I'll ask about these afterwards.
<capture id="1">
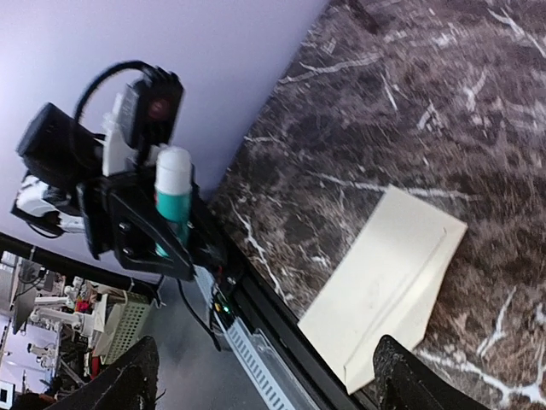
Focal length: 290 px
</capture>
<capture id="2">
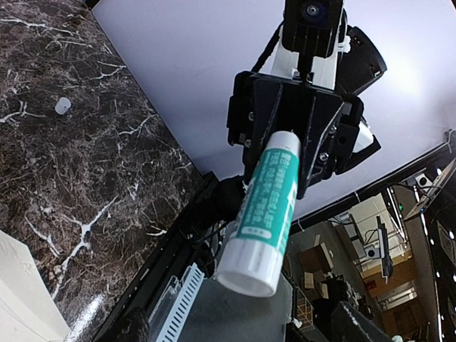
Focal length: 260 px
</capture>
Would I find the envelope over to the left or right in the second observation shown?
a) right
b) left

b

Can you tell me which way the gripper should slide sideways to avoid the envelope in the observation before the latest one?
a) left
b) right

a

